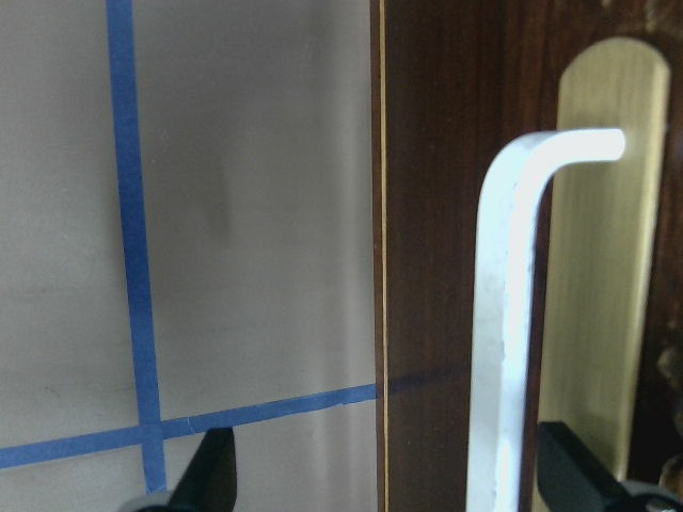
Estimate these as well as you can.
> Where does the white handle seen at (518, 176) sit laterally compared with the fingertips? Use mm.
26 mm to the right
